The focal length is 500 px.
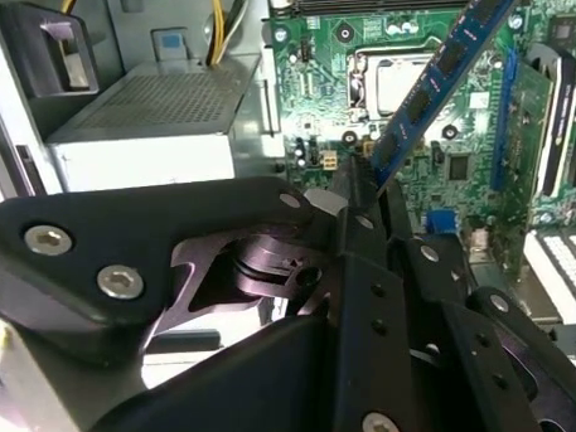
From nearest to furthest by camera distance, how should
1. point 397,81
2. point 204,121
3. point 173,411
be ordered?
point 173,411 → point 204,121 → point 397,81

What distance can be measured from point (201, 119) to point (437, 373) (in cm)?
18.6

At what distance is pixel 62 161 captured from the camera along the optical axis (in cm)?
23.5

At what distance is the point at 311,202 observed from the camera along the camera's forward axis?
133 mm

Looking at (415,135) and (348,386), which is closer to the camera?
(348,386)

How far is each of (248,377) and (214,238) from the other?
0.107 ft

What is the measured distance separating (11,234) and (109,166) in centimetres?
16.9

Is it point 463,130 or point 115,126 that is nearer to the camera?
point 115,126

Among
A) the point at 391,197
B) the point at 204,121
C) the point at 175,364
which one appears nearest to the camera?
the point at 391,197

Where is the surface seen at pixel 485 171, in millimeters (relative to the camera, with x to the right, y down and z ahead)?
(154, -34, 377)

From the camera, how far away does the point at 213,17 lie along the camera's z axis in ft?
1.124

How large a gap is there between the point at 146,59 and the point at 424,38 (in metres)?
0.194

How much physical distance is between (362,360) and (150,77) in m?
0.292

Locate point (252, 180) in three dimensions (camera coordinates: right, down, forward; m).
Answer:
(-0.008, -0.008, 0.114)

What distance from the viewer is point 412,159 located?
0.376 metres

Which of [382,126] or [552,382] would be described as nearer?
[552,382]

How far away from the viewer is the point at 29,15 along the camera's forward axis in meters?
0.204

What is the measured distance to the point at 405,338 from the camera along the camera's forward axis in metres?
0.083

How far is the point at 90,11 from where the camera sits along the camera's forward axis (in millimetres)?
320

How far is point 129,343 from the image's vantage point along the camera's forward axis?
71mm

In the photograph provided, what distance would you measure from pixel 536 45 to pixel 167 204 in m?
0.286

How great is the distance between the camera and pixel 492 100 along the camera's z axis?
0.348 m

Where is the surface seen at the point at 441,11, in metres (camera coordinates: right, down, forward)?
(0.101, -0.134, 0.320)
